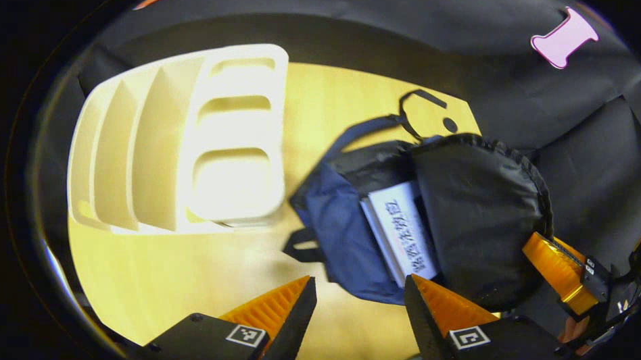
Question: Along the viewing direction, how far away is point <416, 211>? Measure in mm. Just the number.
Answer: 286

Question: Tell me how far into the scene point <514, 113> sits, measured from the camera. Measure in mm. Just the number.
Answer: 389

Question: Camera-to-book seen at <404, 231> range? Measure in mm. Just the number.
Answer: 272

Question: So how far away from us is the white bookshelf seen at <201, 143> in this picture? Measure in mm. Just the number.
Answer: 174

